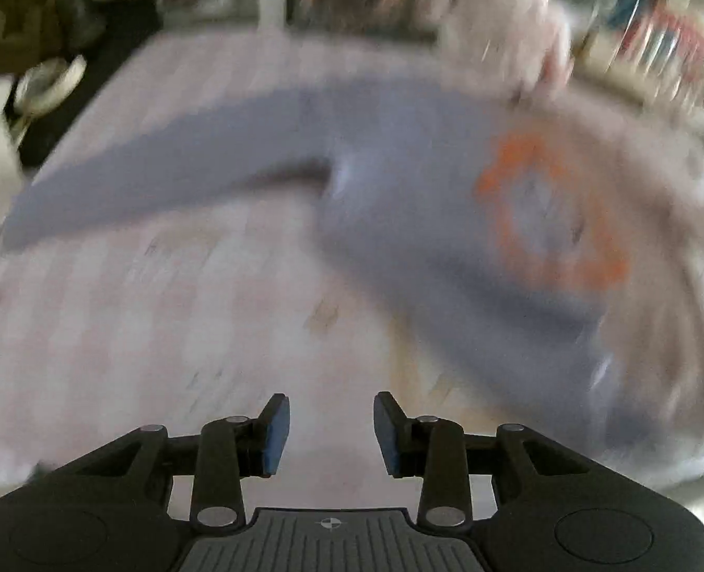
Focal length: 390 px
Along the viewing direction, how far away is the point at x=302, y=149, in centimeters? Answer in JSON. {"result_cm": 33}
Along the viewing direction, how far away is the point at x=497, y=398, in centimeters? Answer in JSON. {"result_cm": 22}
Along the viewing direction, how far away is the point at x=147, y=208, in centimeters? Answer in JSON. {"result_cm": 28}
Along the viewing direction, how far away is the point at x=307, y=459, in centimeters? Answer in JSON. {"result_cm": 20}
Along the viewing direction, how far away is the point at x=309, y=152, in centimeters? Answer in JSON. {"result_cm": 33}
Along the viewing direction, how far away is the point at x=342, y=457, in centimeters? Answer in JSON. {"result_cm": 20}
